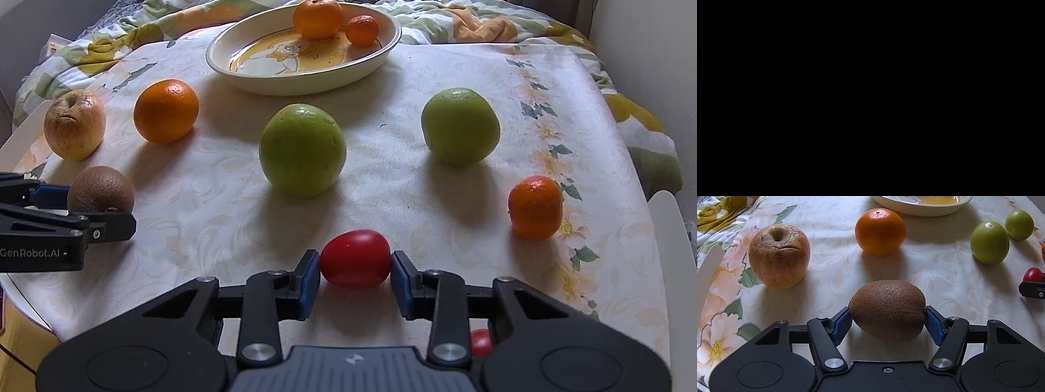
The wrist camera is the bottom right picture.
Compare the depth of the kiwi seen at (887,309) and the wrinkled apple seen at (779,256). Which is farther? The wrinkled apple.
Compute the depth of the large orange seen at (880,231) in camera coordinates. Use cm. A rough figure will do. 19 centimeters.
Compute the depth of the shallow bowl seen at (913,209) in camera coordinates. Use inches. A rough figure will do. 9 inches.
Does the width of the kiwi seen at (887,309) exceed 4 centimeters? Yep.
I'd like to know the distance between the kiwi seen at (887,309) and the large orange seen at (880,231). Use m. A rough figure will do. 0.09 meters.
